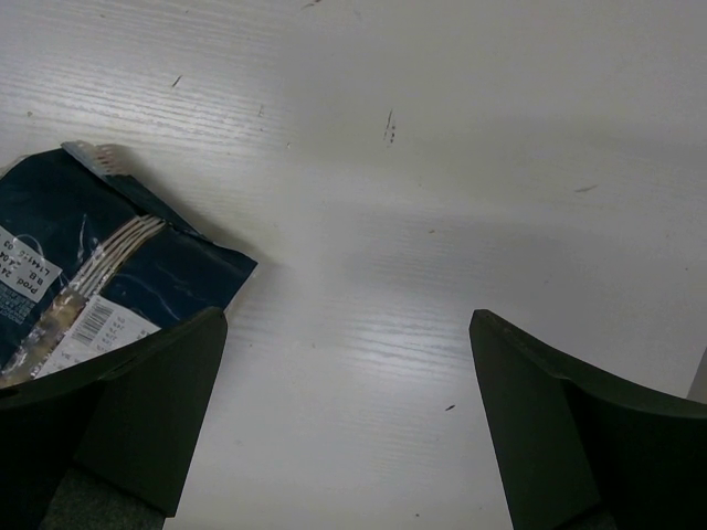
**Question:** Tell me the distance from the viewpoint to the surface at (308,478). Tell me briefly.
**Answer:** Its depth is about 299 mm.

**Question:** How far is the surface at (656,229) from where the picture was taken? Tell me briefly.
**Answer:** Its depth is about 260 mm.

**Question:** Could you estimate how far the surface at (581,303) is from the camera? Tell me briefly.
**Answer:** About 271 mm from the camera.

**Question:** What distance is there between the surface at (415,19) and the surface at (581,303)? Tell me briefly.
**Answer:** Best guess: 194 mm.

